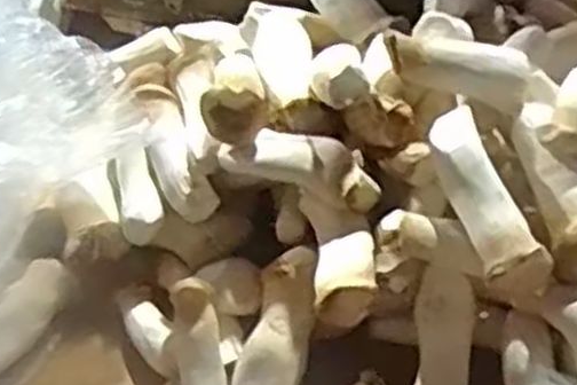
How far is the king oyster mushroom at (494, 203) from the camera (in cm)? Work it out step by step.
Edges: (436, 118), (534, 296)
Real size ≈ 12.3 cm
Apparent size = √((534 − 436)² + (296 − 118)²) = 203 px
Focal length ≈ 910 px
Depth = focal length × real size / apparent size = 910 × 12.3 / 203 = 55.1 cm
